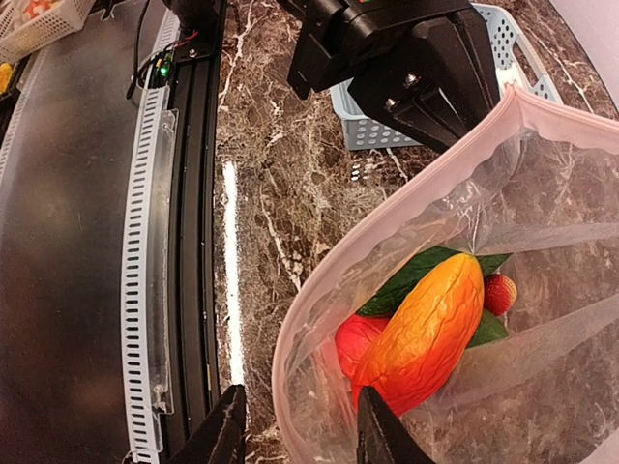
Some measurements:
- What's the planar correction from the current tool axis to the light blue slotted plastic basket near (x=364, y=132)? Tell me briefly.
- Shift 2.7 inches right and 1.4 inches up.
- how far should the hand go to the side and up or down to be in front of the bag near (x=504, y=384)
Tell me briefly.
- Move the gripper 9.2 inches right and 7.9 inches down.
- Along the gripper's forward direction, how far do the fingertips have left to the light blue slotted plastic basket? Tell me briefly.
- Around 11.8 inches to go.
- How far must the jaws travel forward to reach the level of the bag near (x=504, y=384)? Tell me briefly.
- Something like 5.4 inches.
